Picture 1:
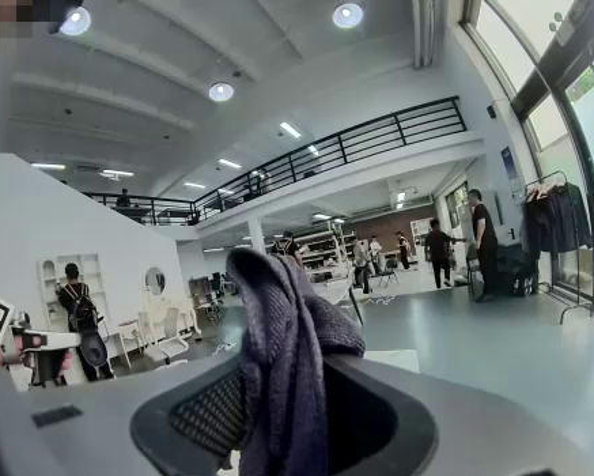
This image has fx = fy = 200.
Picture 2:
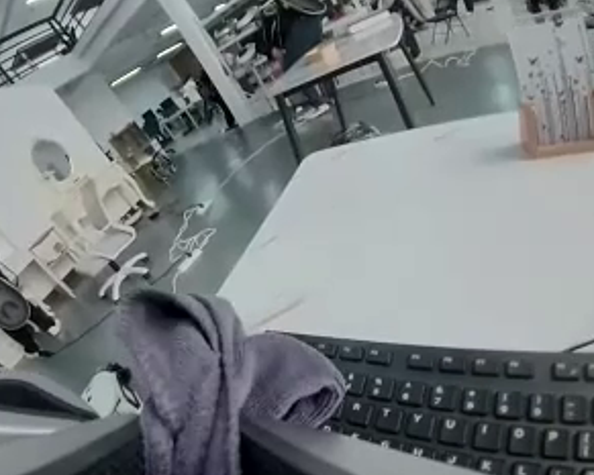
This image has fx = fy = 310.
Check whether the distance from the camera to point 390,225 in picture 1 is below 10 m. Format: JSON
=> {"result": true}
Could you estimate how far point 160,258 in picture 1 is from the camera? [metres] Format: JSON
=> {"result_m": 3.83}
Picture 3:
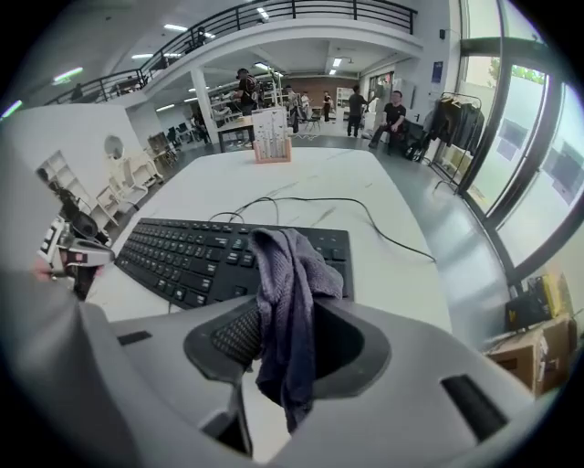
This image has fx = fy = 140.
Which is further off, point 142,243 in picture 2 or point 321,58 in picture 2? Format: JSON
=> {"result": "point 142,243 in picture 2"}
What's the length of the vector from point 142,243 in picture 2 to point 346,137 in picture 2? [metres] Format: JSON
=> {"result_m": 2.11}
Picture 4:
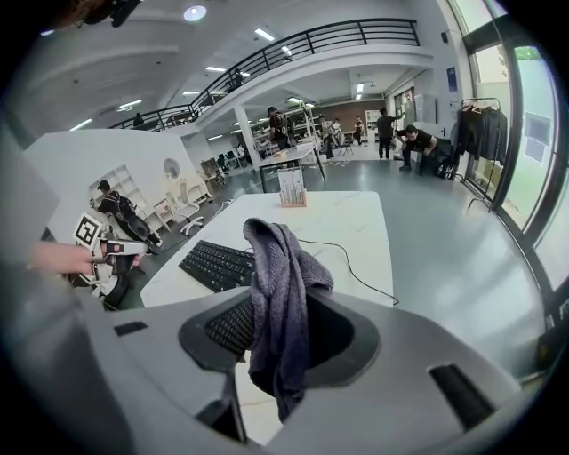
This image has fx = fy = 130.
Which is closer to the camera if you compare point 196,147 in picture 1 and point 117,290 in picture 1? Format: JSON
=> {"result": "point 117,290 in picture 1"}
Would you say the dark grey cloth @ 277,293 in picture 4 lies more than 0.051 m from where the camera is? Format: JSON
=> {"result": true}
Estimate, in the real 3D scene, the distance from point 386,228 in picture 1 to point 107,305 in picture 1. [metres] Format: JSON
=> {"result_m": 7.94}
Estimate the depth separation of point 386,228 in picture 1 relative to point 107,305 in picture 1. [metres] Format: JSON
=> {"result_m": 4.52}
